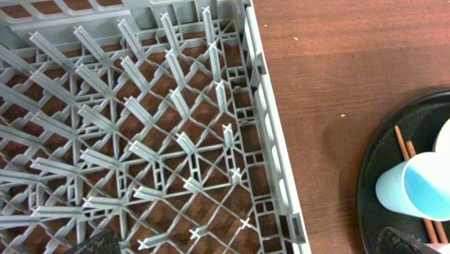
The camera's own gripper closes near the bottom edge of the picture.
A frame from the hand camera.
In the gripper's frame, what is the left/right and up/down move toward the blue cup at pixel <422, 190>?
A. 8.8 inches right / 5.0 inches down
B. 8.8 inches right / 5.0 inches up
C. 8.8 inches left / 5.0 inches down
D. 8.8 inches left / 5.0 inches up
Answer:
A
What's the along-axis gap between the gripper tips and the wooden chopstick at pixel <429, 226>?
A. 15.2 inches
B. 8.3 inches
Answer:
B
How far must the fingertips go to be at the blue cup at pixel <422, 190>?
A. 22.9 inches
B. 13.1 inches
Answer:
B
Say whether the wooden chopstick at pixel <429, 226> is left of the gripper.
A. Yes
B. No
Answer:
B
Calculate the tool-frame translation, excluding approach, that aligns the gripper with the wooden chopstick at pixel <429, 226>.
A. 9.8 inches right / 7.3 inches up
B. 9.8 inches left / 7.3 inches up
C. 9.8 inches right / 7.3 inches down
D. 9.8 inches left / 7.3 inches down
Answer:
C
